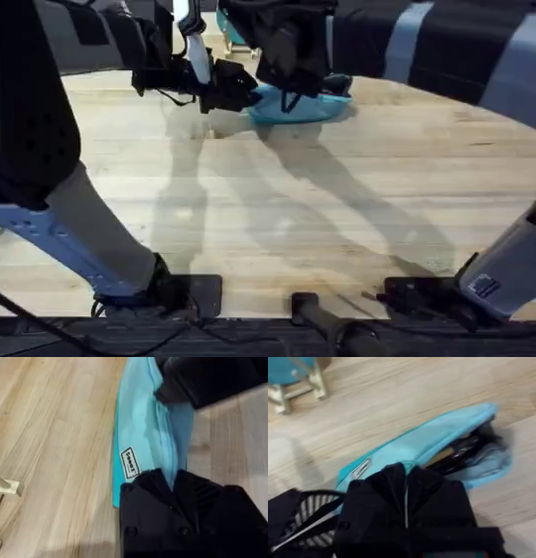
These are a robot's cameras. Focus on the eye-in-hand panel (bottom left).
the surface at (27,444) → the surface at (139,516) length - 23 centimeters
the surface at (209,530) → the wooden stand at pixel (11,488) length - 23 centimeters
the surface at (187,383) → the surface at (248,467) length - 17 centimeters
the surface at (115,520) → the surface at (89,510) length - 3 centimeters
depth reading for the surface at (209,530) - 12 centimeters
